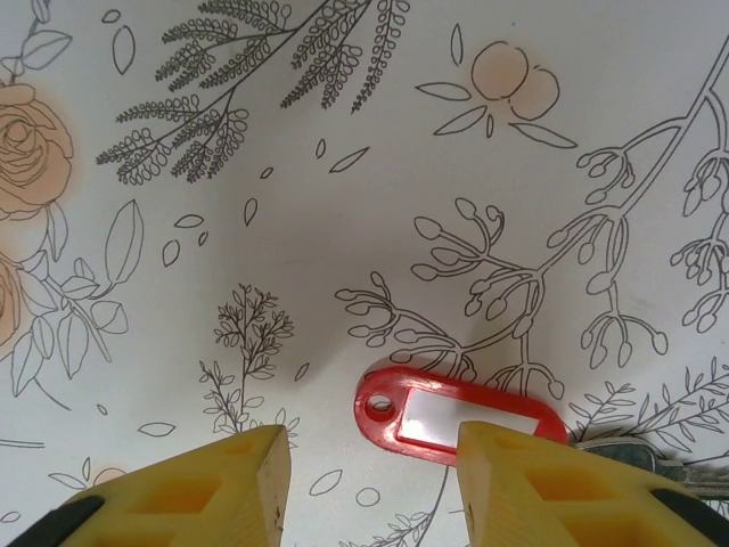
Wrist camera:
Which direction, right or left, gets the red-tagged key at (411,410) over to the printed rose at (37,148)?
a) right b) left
b) left
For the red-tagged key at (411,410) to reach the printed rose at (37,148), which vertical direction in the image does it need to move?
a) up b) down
a) up
